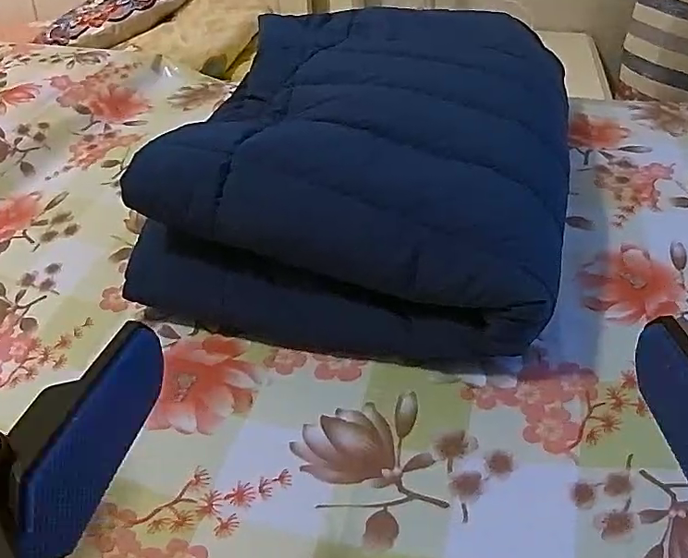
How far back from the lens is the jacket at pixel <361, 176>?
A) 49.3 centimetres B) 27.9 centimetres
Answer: B) 27.9 centimetres
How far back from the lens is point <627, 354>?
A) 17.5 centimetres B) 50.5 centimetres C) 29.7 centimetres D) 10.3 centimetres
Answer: C) 29.7 centimetres
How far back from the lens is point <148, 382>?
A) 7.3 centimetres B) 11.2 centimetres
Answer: B) 11.2 centimetres
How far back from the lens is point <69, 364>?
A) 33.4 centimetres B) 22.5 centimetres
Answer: A) 33.4 centimetres
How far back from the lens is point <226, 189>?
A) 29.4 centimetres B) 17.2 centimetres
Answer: A) 29.4 centimetres
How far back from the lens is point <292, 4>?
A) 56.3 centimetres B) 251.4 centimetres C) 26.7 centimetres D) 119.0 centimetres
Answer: D) 119.0 centimetres
